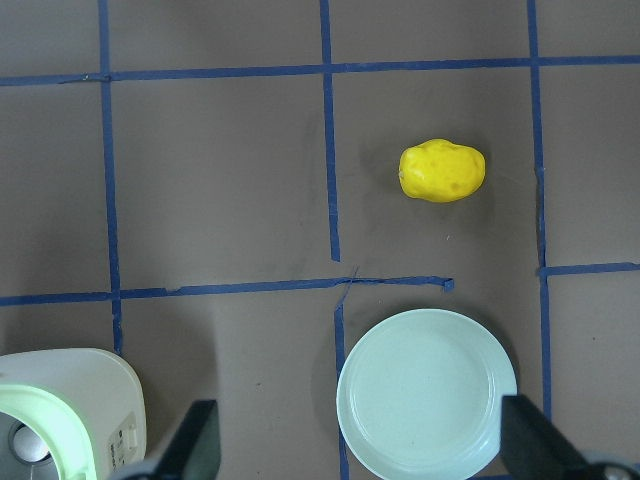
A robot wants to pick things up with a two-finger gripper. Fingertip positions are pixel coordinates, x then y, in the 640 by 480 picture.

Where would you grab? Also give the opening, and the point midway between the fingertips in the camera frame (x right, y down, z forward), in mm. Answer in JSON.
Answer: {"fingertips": [[434, 212], [444, 133]], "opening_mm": 86, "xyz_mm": [123, -69, 500]}

